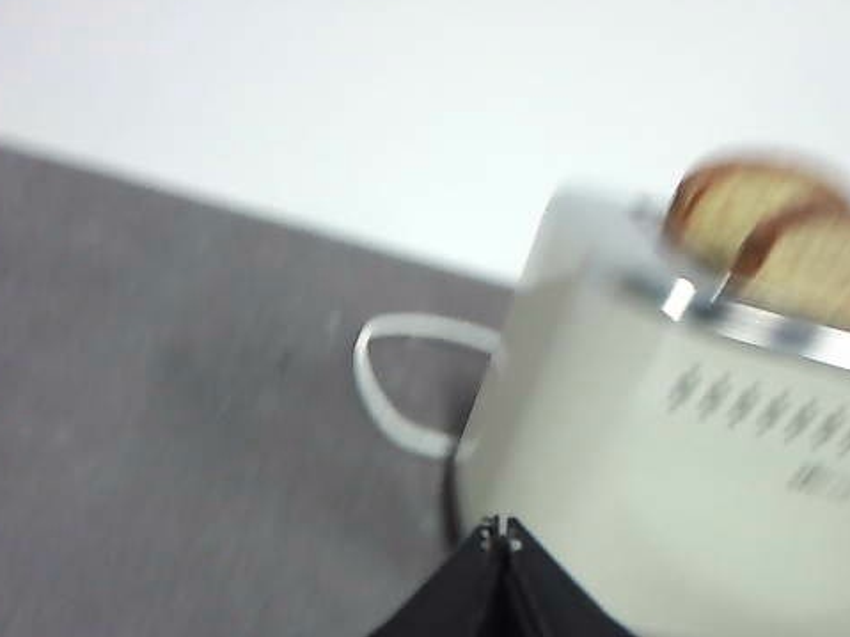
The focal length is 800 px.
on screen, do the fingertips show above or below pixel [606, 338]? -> Below.
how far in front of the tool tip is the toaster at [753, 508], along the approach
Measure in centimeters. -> 18.7 cm.
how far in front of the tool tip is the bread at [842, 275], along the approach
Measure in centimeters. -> 21.0 cm.
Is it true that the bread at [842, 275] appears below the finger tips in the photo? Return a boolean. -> False.
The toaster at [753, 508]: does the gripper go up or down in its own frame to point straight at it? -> Down.
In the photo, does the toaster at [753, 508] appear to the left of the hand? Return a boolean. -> False
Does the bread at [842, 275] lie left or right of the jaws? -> Right.
